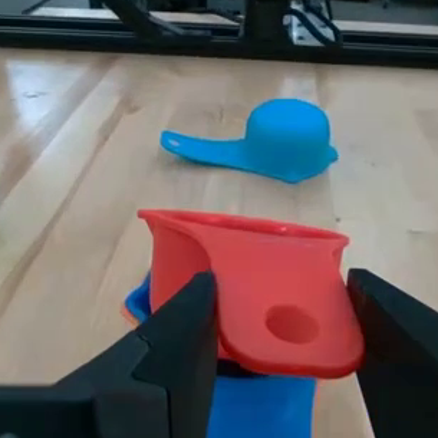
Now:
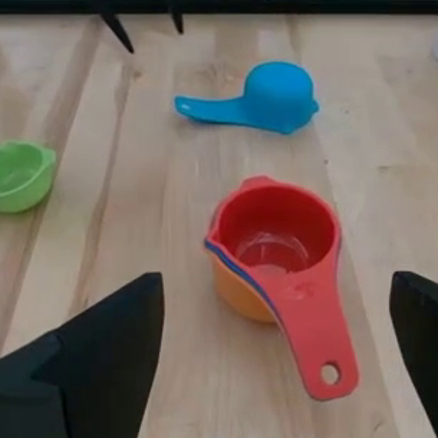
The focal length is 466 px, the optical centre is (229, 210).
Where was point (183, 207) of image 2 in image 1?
[138, 258]
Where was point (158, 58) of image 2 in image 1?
[162, 95]
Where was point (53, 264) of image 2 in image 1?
out of view
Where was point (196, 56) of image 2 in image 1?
[204, 97]
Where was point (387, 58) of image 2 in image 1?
[429, 111]
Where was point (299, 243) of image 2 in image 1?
hidden
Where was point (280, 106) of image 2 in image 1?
[286, 148]
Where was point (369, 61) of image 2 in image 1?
[408, 113]
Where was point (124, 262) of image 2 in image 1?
[37, 321]
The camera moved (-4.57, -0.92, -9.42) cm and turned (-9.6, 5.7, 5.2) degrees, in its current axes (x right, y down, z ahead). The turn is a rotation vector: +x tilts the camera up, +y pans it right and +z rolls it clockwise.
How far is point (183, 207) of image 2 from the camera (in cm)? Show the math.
Match in image 1: (138, 258)
Lens distortion: small
Corrected for the turn = (138, 258) rotated by (9.6, -5.7, -5.2) degrees = (91, 190)
Parallax in x = 91 − 183 = -92 px
Pixels from centre = 91 − 229 = -138 px
Depth = (focal length × move right − pixels from centre × move ahead) ÷ parallax = (466 × (-4.57) − (-138) × (-9.42)) ÷ (-92) = (-2129.62 − 1299.96) ÷ (-92) = -3429.58 ÷ (-92) = 37.3 cm
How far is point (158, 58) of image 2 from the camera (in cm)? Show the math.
Match in image 1: (162, 95)
Lens distortion: small
Corrected for the turn = (162, 95) rotated by (9.6, -5.7, -5.2) degrees = (94, 14)
Parallax in x = 94 − 158 = -64 px
Pixels from centre = 94 − 229 = -135 px
Depth = (focal length × move right − pixels from centre × move ahead) ÷ parallax = (466 × (-4.57) − (-135) × (-9.42)) ÷ (-64) = (-2129.62 − 1271.7) ÷ (-64) = -3401.32 ÷ (-64) = 53.1 cm
